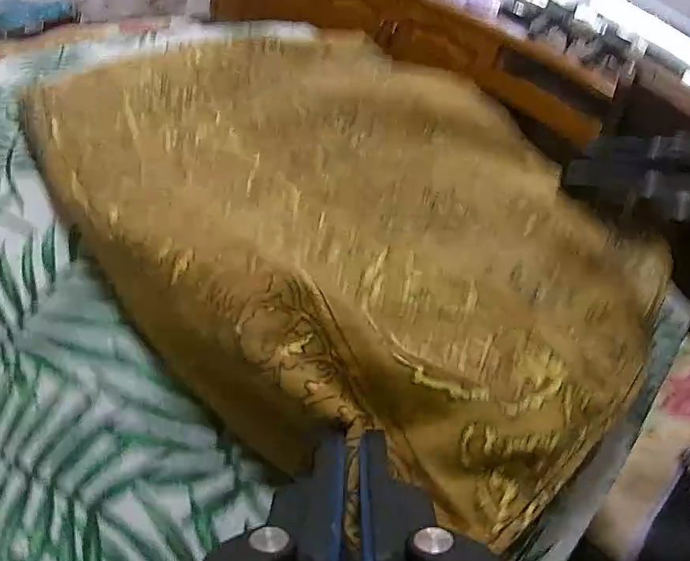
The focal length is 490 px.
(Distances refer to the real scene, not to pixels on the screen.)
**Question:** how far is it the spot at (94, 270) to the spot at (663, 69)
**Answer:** The spot at (663, 69) lies at a distance from the spot at (94, 270) of about 160.5 centimeters.

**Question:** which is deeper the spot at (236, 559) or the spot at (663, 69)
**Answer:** Of the spot at (236, 559) and the spot at (663, 69), the one sitting further away is the spot at (663, 69).

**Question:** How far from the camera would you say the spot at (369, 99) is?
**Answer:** The camera is separated from the spot at (369, 99) by 29.6 centimeters.

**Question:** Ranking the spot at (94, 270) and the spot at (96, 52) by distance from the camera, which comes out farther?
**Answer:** Between the spot at (94, 270) and the spot at (96, 52), the greater distance from the camera belongs to the spot at (96, 52).

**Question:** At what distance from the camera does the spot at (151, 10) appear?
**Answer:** The spot at (151, 10) appears at a camera distance of 181.1 centimeters.

